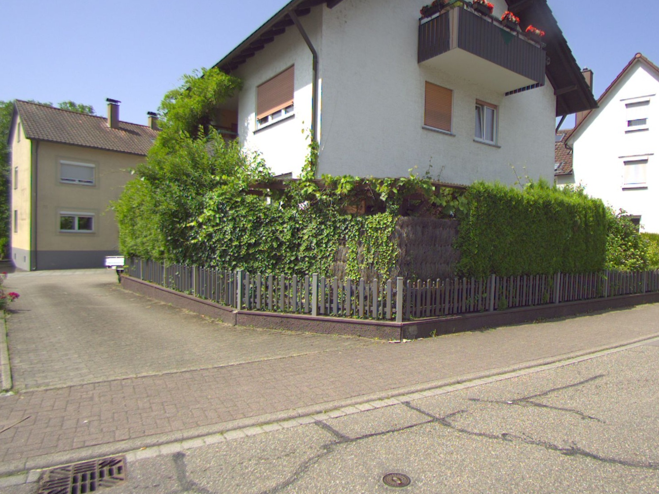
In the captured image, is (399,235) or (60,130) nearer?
(399,235)

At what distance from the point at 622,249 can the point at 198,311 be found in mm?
11021

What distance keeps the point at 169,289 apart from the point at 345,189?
5.37m

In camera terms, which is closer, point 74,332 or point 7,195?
point 74,332

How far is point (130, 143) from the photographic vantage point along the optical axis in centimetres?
2990

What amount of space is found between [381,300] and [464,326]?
1667 millimetres

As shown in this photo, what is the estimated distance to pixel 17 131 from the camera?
2886 cm

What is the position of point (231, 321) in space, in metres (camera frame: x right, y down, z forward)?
(-1.67, 1.24, 7.81)

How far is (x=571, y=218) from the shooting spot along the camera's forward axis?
30.9 ft

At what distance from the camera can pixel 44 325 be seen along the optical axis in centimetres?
805

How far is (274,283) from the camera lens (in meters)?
7.73

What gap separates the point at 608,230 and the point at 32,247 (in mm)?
28116

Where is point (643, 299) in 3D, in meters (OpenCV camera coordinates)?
(8.69, 1.40, 11.51)

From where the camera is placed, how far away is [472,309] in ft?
25.8

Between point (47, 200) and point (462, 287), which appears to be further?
point (47, 200)

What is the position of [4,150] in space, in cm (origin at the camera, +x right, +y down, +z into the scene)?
(-2448, -700, 3624)

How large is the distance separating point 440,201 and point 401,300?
1808 millimetres

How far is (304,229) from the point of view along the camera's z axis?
8.09 metres

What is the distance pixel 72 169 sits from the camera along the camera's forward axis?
90.4ft

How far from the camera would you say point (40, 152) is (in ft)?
86.3

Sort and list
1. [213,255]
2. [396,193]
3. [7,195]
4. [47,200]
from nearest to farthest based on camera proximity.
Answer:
1. [396,193]
2. [213,255]
3. [47,200]
4. [7,195]

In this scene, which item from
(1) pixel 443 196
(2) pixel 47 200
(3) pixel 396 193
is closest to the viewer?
(3) pixel 396 193

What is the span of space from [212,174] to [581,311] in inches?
336
